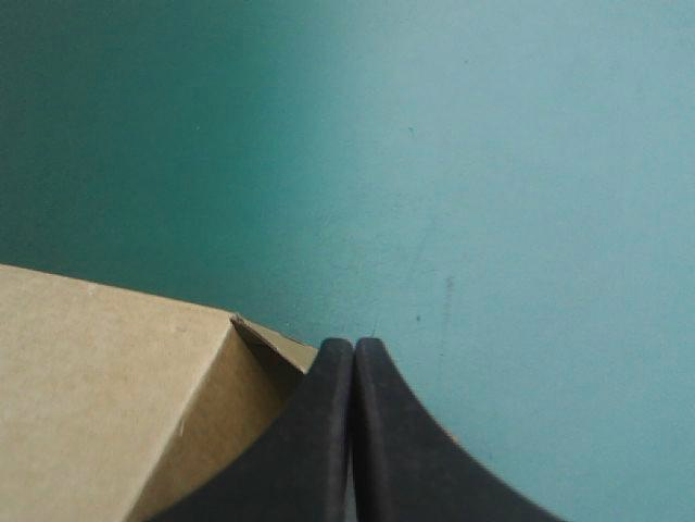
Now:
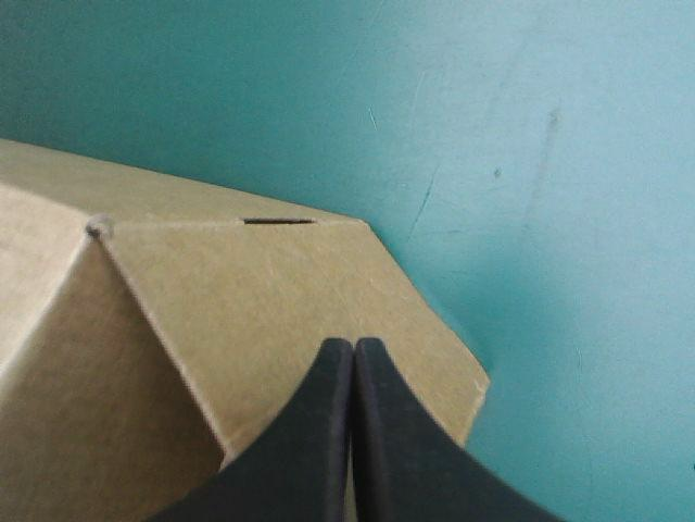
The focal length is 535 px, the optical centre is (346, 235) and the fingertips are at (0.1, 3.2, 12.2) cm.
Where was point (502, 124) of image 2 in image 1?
[418, 287]
